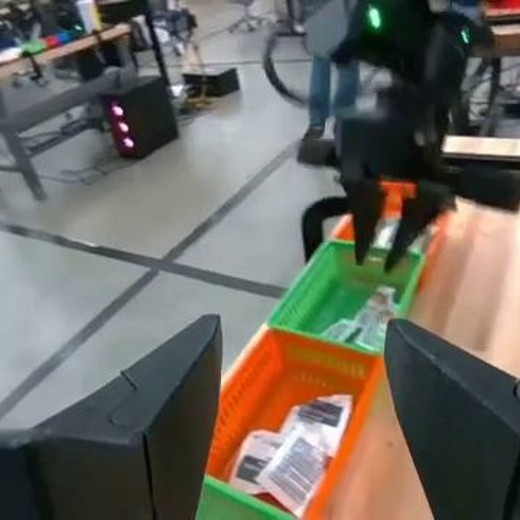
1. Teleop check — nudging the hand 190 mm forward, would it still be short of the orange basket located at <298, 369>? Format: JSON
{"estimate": true}
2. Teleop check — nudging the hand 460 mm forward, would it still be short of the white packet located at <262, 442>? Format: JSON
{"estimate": false}
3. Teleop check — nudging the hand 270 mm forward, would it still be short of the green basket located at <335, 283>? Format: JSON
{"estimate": true}
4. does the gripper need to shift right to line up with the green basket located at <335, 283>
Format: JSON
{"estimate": true}
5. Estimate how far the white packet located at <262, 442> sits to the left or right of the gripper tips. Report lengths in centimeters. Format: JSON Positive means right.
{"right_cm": -1.8}
